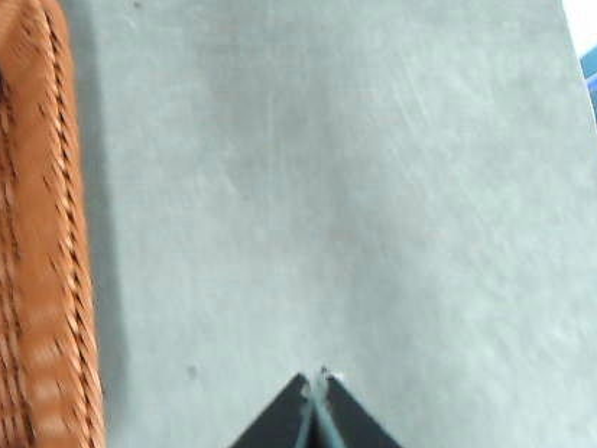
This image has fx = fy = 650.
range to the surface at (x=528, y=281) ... 51 cm.
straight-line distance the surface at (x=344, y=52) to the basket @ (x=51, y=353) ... 31 cm.
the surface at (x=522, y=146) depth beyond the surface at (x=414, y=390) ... 10 cm.
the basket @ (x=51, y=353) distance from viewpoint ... 34 cm.
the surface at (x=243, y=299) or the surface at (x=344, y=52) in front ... The surface at (x=243, y=299).
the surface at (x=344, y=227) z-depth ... 47 cm.
